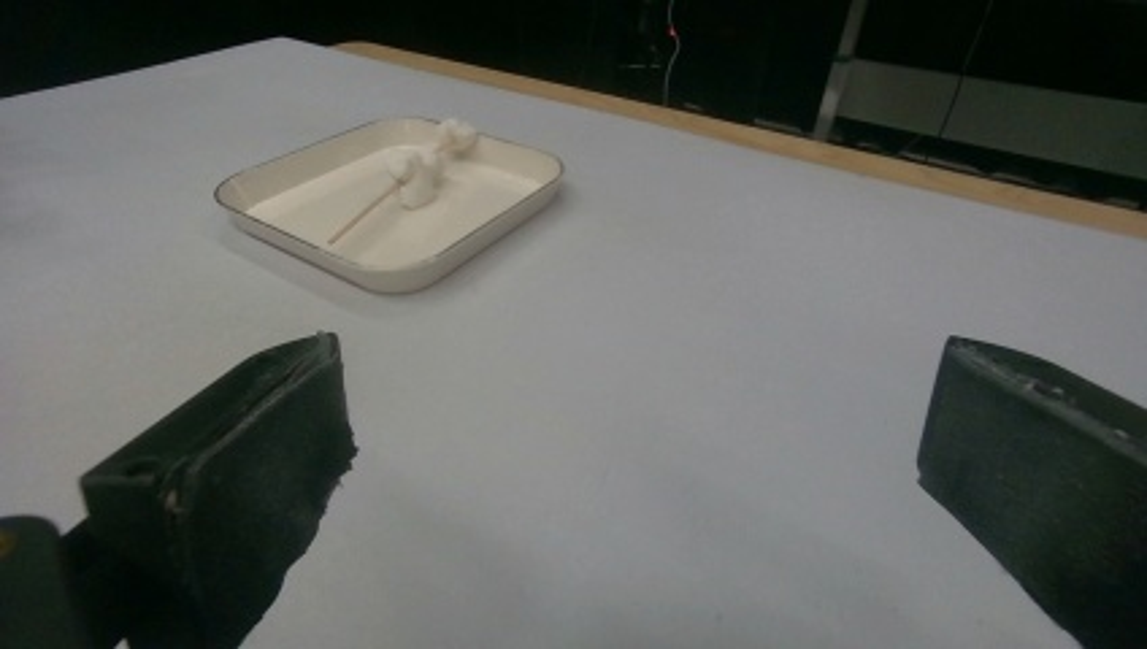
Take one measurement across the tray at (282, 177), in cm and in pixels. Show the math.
Actual size: about 15.8 cm
Opposite edges: (280, 248), (542, 152)
Apparent size = sqrt((542 - 280)^2 + (248 - 152)^2) = 279 px
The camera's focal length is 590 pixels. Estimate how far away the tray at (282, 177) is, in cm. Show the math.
Distance = focal length * actual size / apparent size = 590 * 15.8 / 279 = 33.4 cm
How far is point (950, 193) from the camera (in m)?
0.401
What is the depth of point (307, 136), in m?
0.417
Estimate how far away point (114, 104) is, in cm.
45.9
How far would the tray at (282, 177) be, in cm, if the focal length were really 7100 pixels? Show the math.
Distance = focal length * actual size / apparent size = 7100 * 15.8 / 279 = 402.1 cm
